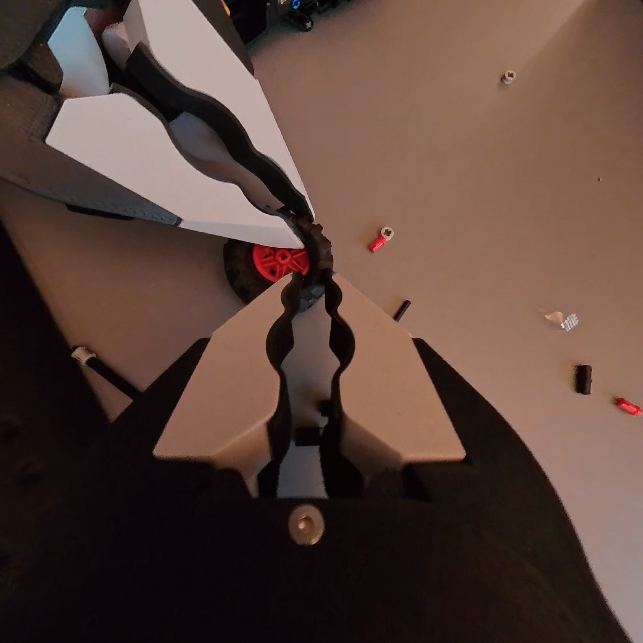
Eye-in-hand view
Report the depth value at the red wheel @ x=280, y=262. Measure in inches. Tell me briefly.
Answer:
Depth: 6.1 in.
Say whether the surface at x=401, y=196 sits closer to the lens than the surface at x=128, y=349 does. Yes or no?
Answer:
No.
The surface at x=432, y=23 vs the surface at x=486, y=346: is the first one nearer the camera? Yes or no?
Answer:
No.
